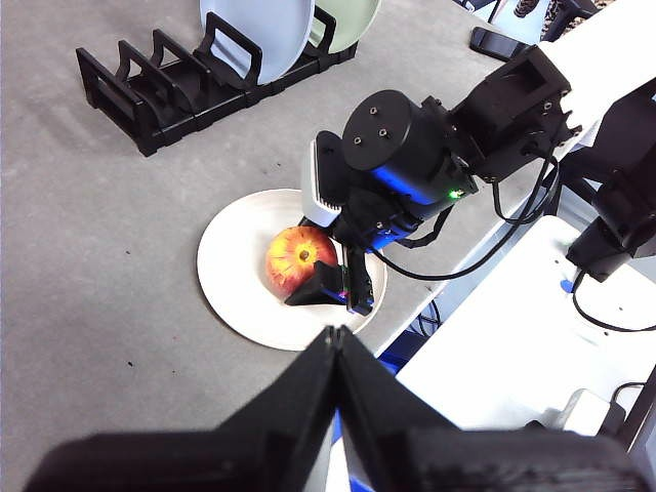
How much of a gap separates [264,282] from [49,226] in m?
0.226

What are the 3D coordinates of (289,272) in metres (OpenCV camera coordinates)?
(-0.045, 0.025, 0.452)

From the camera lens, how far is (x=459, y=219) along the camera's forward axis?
601 millimetres

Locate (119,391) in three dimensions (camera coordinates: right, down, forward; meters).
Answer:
(-0.186, 0.124, 0.402)

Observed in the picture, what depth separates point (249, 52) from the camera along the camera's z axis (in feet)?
1.963

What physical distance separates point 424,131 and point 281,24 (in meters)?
0.377

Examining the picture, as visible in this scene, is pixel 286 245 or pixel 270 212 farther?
pixel 270 212

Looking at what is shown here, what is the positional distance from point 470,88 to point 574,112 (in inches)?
19.19

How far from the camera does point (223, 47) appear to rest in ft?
2.132

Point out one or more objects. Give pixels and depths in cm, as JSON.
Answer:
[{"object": "rack", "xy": [155, 86], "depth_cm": 58.8}, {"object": "plate", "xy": [231, 267], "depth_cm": 48.4}, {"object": "apple", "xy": [298, 257], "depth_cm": 45.3}]

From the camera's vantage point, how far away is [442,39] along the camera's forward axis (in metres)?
0.848

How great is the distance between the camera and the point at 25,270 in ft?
1.461

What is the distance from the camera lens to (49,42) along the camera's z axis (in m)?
0.633

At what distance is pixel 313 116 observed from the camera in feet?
2.165

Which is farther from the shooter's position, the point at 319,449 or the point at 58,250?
the point at 58,250

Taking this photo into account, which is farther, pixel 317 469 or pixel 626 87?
pixel 626 87

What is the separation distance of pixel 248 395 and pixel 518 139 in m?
0.309

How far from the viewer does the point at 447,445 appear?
55 millimetres
